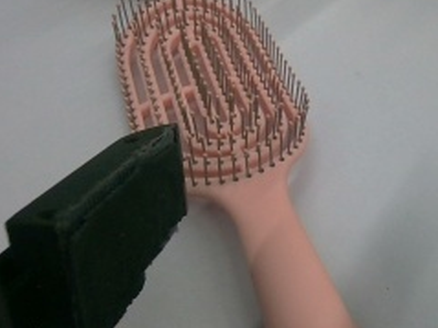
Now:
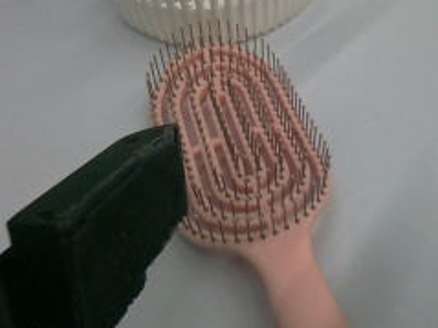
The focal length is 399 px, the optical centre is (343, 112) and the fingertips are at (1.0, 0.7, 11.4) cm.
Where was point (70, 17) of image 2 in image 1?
out of view
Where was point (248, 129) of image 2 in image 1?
[222, 78]
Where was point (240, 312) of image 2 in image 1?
[211, 260]
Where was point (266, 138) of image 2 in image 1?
[241, 87]
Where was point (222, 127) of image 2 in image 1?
[195, 76]
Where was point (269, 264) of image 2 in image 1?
[242, 207]
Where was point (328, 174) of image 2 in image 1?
[306, 123]
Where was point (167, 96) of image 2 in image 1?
[136, 45]
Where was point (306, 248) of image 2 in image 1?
[282, 193]
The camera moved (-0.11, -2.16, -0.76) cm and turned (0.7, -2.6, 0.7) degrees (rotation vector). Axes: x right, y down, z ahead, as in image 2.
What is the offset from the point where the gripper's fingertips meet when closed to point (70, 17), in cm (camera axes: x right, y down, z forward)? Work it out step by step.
Same point in image 1: out of view, so can't triangulate
Depth: about 25.5 cm
Right of the camera: about -17.6 cm
Down from the camera: about -6.1 cm
Offset = (right, down, depth) - fingertips = (-17.6, -6.1, 25.5) - (1.0, 0.7, 11.4) = (-18.6, -6.8, 14.1) cm
Between the fingers? no
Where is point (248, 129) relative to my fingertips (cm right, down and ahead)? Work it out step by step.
Same point in image 1: (222, 78)
Lens distortion: small
Corrected for the turn = (222, 78) rotated by (-0.7, 2.6, -0.7) degrees = (241, 85)
Disparity in y = 85 - 129 = -44 px
Pixels from centre = 85 - 112 = -27 px
Depth = (focal length * move down - pixels from centre * move ahead) / disparity = (399 * (-2.16) - (-27) * (-0.76)) / (-44) = (-861.84 - 20.52) / (-44) = -882.36 / (-44) = 20.1 cm
Right of the camera = (x - centre x) * depth / focal length = (248 - 343) * 20.1 / 399 = -4.8 cm
Down from the camera = (y - centre y) * depth / focal length = (129 - 112) * 20.1 / 399 = 0.9 cm
Offset = (right, down, depth) - fingertips = (-4.8, 0.9, 20.1) - (1.0, 0.7, 11.4) = (-5.8, 0.2, 8.7) cm
Between the fingers? no
